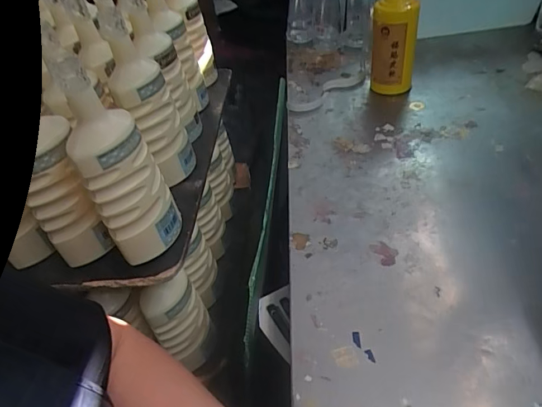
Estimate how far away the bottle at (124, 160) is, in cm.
46.6
